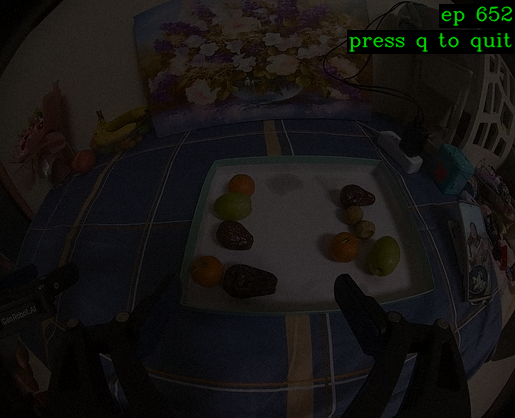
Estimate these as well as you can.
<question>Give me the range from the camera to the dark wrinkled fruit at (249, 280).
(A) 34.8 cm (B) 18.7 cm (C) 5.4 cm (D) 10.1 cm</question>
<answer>B</answer>
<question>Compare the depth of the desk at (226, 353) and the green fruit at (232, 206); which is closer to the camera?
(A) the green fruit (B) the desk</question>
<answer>B</answer>
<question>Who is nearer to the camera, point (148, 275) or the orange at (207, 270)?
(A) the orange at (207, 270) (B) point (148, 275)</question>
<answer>A</answer>
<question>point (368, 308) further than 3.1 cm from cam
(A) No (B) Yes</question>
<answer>B</answer>
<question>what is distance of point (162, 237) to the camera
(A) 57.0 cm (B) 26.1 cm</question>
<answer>B</answer>
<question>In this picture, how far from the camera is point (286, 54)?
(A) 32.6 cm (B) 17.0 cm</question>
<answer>A</answer>
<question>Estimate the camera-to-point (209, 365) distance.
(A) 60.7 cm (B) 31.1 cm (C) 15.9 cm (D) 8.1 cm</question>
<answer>C</answer>
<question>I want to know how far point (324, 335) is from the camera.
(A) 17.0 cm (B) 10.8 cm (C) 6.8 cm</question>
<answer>A</answer>
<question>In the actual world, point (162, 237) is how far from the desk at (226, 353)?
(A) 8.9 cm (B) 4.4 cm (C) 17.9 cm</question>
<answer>C</answer>
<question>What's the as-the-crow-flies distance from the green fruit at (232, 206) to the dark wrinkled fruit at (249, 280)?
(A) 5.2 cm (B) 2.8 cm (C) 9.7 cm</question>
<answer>C</answer>
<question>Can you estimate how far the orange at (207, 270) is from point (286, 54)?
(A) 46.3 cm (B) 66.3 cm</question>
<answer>A</answer>
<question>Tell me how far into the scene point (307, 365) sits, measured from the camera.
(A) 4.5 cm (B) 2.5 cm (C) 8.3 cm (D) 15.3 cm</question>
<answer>D</answer>
